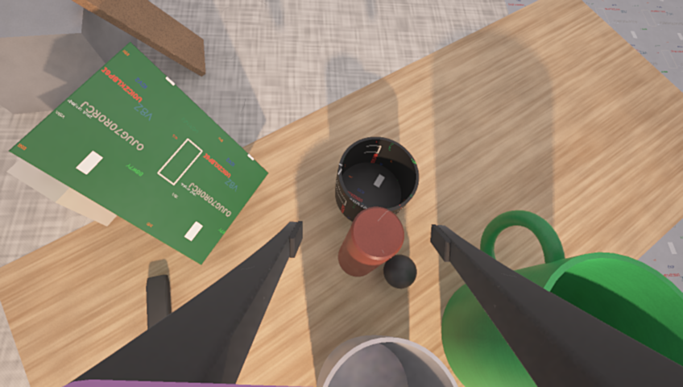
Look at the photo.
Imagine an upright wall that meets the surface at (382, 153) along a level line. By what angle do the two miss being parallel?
1°.
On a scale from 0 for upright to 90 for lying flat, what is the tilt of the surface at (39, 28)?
90°.
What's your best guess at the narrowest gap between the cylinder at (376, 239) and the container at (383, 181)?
1.0 centimeters.
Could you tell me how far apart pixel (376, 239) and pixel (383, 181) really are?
10.6 centimeters.
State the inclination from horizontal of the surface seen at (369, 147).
89°.
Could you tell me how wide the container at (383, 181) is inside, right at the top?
5.5 centimeters.
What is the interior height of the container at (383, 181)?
3.9 centimeters.
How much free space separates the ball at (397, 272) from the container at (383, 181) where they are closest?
2.7 centimeters.
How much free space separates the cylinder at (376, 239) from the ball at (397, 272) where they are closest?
0.5 centimeters.
